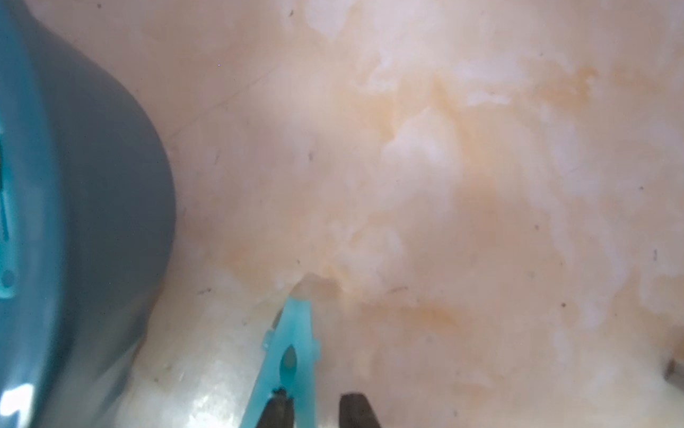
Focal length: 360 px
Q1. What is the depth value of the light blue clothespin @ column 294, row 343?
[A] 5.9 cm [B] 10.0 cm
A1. [B]

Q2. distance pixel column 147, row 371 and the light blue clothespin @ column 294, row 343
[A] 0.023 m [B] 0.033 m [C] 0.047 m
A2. [C]

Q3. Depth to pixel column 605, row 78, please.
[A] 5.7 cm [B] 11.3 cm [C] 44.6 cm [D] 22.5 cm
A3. [B]

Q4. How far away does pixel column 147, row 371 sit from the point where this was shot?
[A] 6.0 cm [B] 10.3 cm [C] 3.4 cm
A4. [B]

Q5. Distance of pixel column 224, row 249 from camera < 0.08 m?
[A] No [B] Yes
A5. [A]

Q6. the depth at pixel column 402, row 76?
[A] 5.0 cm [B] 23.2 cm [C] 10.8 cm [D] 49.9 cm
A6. [C]

